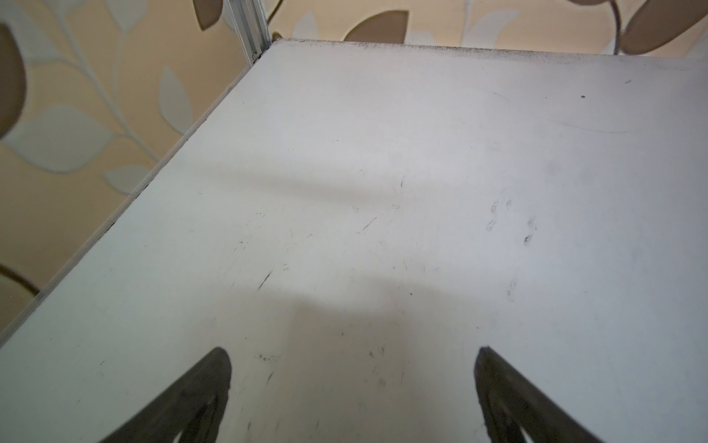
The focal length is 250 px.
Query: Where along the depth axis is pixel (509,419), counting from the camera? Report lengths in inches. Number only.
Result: 3.1
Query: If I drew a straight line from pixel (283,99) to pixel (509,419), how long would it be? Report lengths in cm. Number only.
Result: 31.0
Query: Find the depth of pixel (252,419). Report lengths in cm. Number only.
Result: 12.6
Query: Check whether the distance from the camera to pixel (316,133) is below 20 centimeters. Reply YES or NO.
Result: NO
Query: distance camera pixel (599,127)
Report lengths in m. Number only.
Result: 0.229
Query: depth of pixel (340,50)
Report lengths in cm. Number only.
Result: 34.3
